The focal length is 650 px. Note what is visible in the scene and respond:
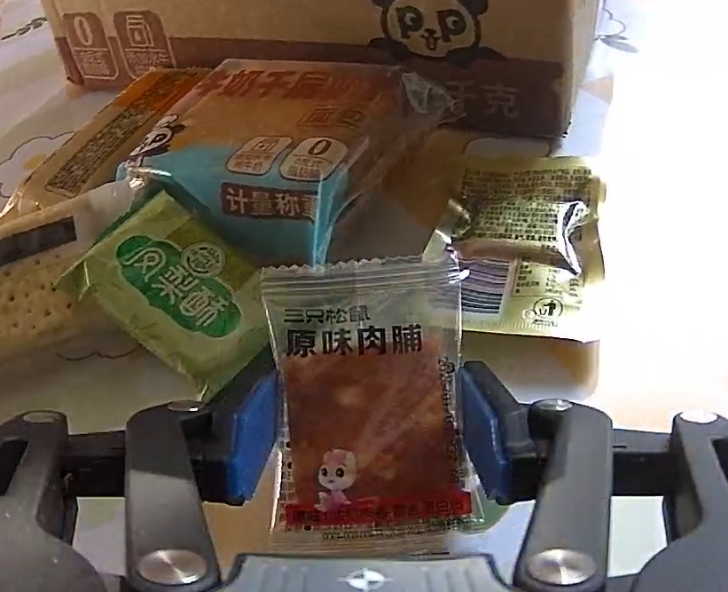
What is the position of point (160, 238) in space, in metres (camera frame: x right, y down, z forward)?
(-0.062, -0.017, 0.195)

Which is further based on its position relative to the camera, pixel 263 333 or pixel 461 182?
pixel 461 182

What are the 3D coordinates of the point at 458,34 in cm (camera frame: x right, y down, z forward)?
(3.6, -9.7, 23.3)

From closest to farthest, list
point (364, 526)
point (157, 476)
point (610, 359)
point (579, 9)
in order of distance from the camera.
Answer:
point (157, 476) < point (364, 526) < point (610, 359) < point (579, 9)

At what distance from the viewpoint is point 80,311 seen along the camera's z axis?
0.643 ft

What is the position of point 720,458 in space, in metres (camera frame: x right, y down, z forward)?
(0.048, 0.024, 0.080)

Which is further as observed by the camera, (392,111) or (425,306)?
(392,111)

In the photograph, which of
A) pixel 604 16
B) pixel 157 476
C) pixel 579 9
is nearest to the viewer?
pixel 157 476

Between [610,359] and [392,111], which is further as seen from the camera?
[392,111]

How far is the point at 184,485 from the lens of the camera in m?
0.08

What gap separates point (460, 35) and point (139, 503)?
0.694 ft

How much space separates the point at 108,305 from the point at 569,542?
15.3cm

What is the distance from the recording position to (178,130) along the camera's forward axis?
8.77 inches

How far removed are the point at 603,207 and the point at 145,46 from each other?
0.23 meters

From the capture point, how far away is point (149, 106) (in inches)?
10.37

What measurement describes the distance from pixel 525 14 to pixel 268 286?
14.5cm

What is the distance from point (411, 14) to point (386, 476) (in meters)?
0.18

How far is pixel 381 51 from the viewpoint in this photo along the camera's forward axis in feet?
0.82

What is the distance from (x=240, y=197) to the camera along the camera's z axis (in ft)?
0.64

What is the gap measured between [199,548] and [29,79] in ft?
1.36

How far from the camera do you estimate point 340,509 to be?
0.13m

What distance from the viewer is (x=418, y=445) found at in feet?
0.44

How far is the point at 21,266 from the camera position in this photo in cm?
20.0
